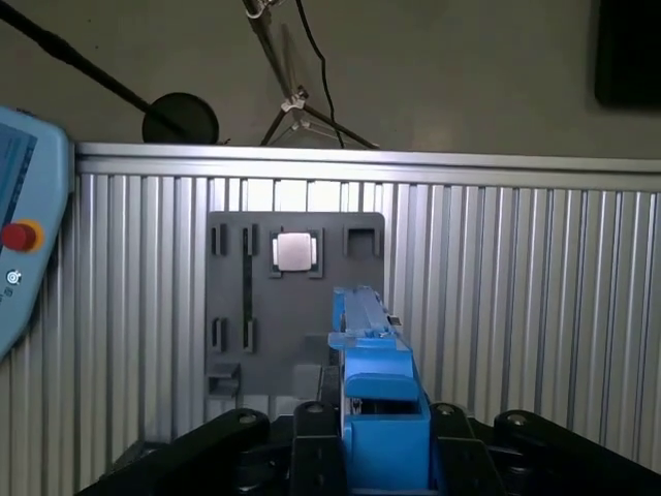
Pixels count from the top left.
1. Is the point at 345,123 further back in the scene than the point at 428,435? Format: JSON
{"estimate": true}
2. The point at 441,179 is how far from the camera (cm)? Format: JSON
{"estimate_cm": 47.1}
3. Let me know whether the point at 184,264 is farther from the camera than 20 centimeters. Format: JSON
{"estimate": true}
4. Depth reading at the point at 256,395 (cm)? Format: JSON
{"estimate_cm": 48.3}
